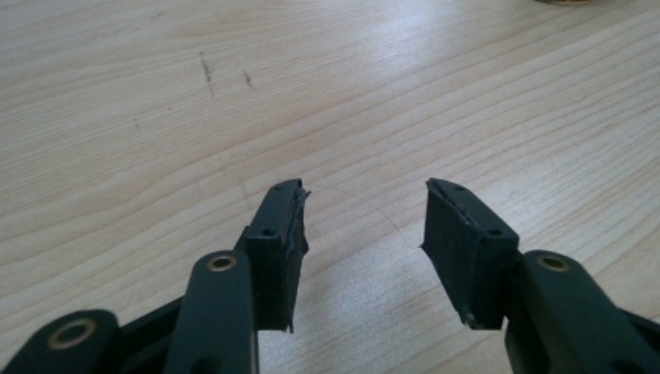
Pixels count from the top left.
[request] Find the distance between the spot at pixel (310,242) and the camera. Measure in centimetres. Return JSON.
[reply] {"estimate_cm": 13.8}
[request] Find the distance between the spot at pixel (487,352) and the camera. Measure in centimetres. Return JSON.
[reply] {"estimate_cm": 11.3}
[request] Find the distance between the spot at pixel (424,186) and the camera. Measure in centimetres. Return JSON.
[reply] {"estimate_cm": 14.8}
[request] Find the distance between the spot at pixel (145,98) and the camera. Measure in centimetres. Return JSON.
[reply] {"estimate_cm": 18.9}
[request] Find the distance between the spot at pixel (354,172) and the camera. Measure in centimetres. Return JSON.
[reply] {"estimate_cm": 15.4}
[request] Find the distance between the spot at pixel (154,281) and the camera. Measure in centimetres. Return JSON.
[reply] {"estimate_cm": 13.4}
